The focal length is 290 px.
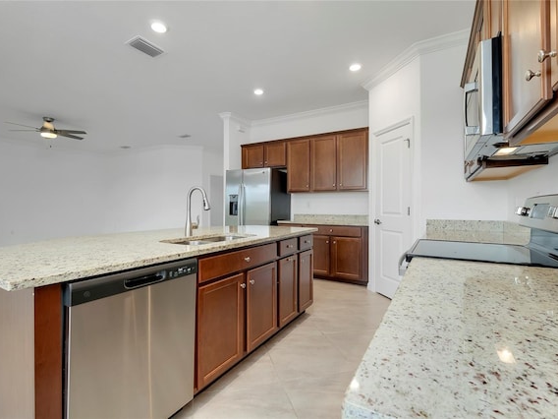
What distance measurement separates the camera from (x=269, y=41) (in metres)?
2.82

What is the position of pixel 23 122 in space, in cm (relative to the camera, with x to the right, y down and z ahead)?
(-464, -158, 505)

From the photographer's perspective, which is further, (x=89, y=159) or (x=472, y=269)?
(x=89, y=159)

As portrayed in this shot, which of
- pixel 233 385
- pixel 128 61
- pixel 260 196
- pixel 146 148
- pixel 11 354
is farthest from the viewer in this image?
pixel 146 148

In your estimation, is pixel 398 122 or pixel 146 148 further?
pixel 146 148

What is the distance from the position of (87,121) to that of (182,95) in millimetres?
2358

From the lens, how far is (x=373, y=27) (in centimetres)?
265

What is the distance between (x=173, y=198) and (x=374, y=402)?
7.41 m

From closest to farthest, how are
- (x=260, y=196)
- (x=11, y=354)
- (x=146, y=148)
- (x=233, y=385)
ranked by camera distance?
(x=11, y=354), (x=233, y=385), (x=260, y=196), (x=146, y=148)

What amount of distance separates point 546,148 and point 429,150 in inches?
63.2

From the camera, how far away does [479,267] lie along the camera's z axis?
3.78 ft

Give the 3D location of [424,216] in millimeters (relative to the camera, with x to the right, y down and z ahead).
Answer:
(1444, 73, 2900)

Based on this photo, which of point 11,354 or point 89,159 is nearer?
point 11,354

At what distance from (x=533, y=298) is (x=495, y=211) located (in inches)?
89.1

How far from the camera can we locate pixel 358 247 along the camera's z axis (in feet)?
13.5

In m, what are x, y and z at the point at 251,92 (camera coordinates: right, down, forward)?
(-0.39, -1.64, 4.04)

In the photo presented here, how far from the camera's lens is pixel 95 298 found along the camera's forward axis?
111 centimetres

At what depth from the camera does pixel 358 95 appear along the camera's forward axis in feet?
13.8

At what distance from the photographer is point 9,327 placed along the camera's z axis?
109 centimetres

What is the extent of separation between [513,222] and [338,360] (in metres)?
1.75

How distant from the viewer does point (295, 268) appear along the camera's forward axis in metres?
2.67

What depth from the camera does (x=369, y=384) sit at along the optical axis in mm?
390

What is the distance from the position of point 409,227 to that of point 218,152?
594 cm
